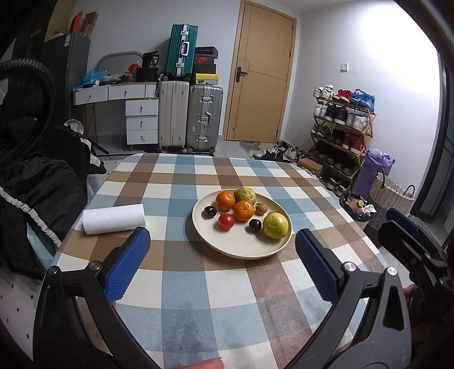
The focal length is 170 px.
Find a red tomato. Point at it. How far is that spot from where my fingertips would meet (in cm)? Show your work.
Where the fingertips would meet: pixel (222, 224), depth ~ 13.1 cm
Red tomato: pixel (226, 221), depth ~ 35.1 cm
Forward = object depth - fingertip depth = 35.1 - 13.1 = 22.0 cm
Right of the fingertips ~ 0.8 cm
Down from the fingertips ~ 5.3 cm
Distance = sqrt(forward**2 + right**2 + down**2) = sqrt(22.0**2 + 0.8**2 + 5.3**2) = 22.6 cm
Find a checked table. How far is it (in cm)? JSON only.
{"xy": [184, 298], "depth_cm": 21.6}
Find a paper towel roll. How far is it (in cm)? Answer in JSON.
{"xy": [114, 218], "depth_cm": 28.7}
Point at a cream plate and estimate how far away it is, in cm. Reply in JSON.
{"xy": [241, 247], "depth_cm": 32.4}
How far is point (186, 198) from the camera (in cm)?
45.1
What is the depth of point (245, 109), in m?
2.418
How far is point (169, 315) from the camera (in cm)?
18.6
